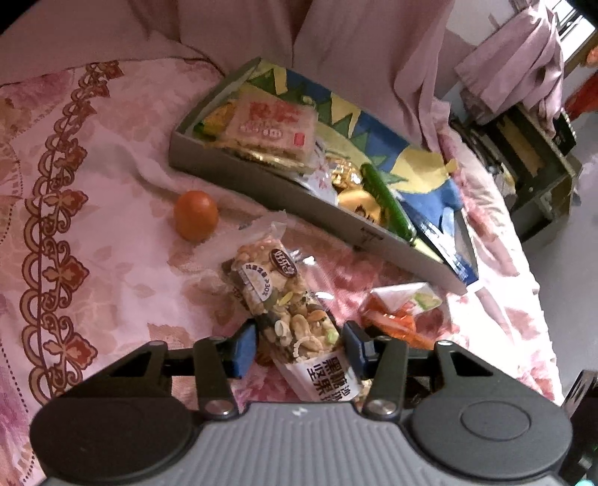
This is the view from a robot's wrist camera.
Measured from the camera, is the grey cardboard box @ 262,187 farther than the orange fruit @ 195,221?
Yes.
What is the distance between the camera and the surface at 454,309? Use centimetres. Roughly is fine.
Maybe 32 centimetres.
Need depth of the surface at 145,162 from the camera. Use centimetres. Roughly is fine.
I'd estimate 17 centimetres.
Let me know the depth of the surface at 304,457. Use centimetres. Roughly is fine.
I'd say 4 centimetres.
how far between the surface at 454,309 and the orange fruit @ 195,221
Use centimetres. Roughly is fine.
Looks like 32 centimetres.
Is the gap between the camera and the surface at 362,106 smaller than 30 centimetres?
No.
